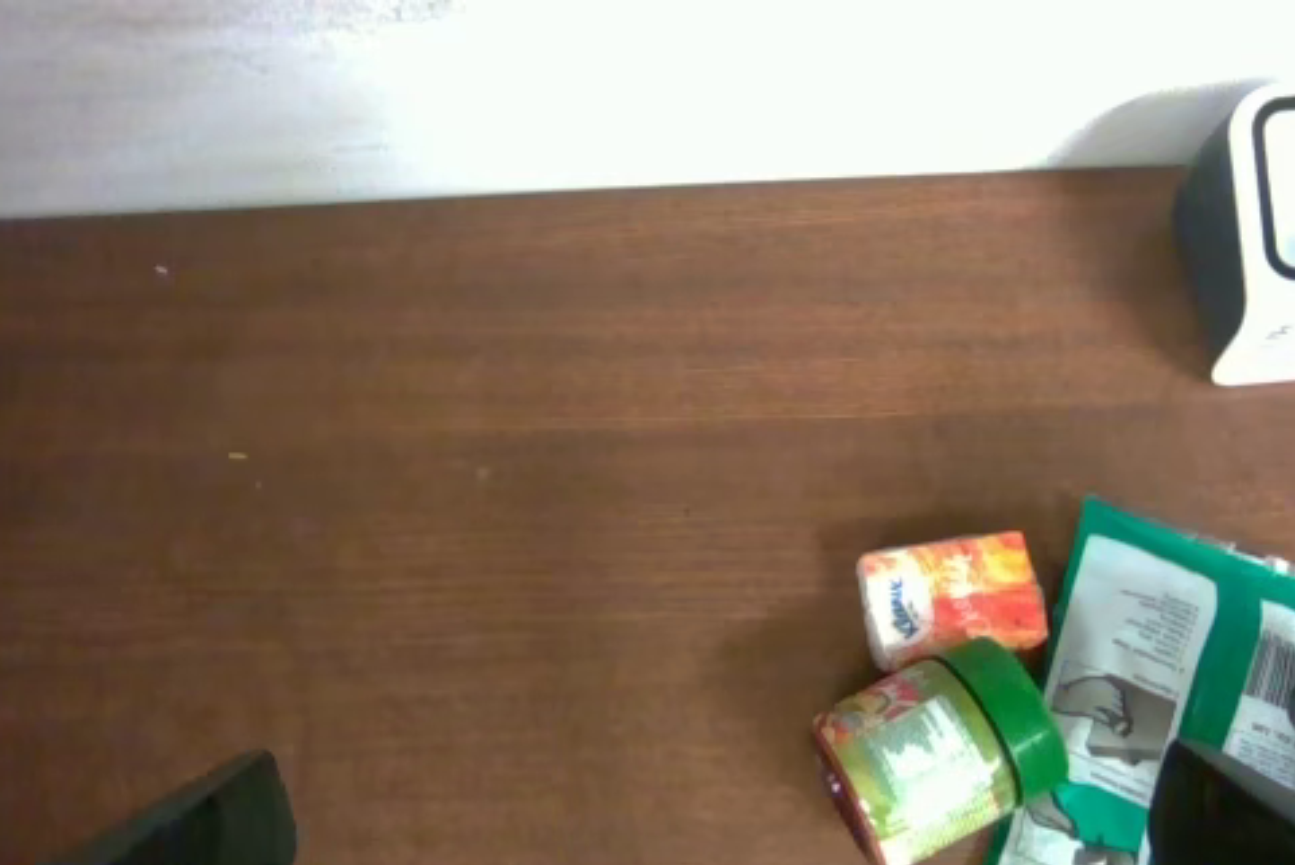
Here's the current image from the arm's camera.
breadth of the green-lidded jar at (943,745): 8.6 cm
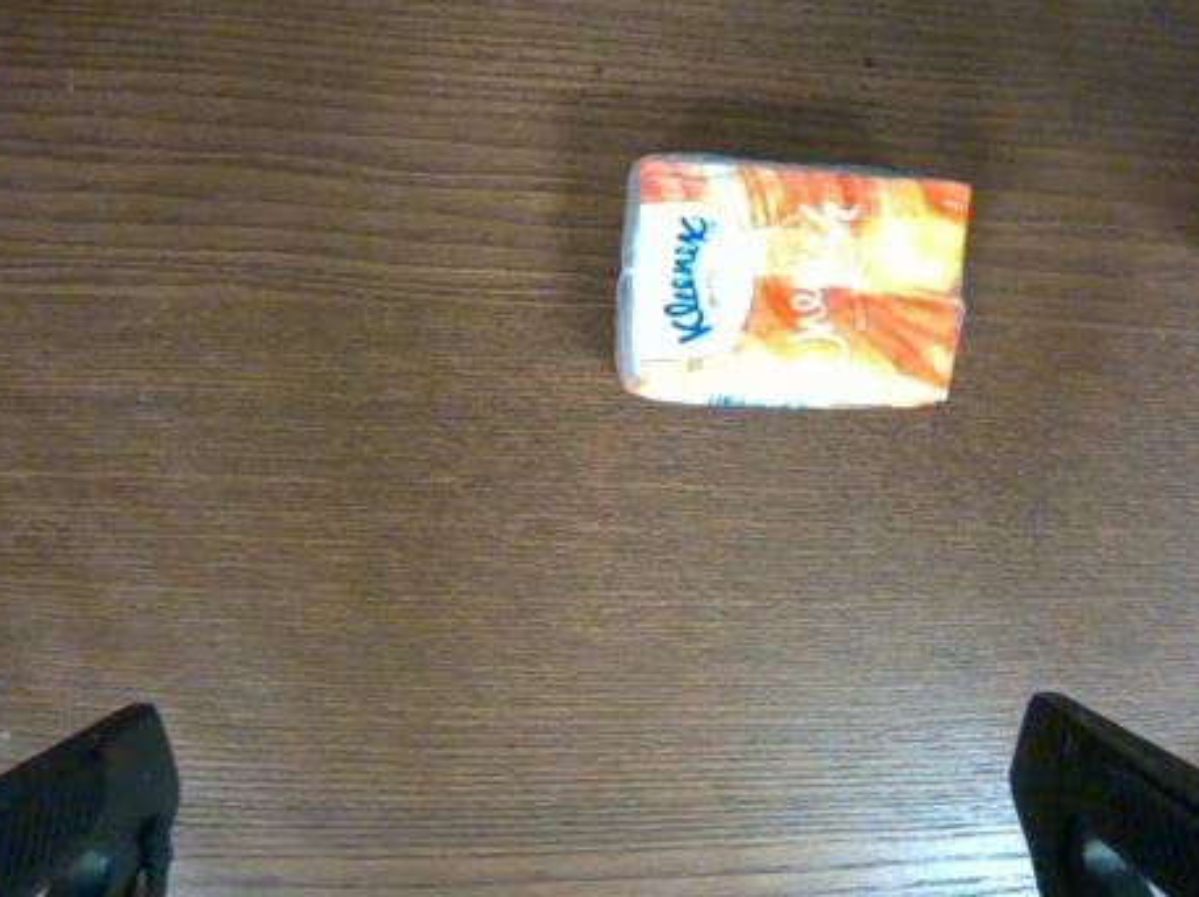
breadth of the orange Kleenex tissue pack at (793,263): 5.2 cm
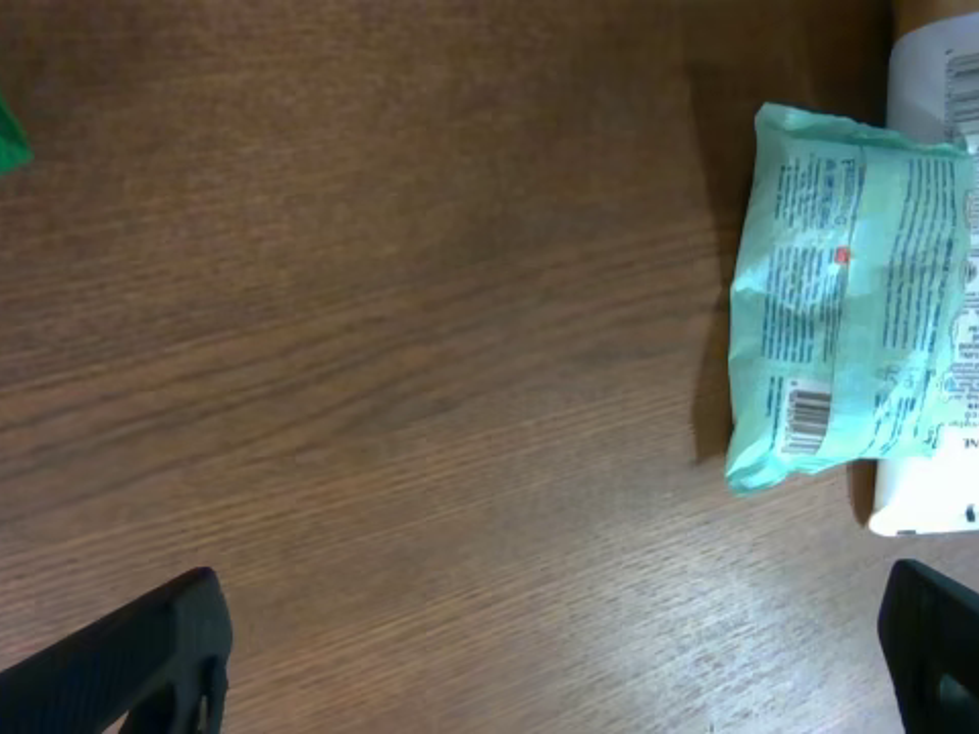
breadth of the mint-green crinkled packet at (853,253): 7.1 cm
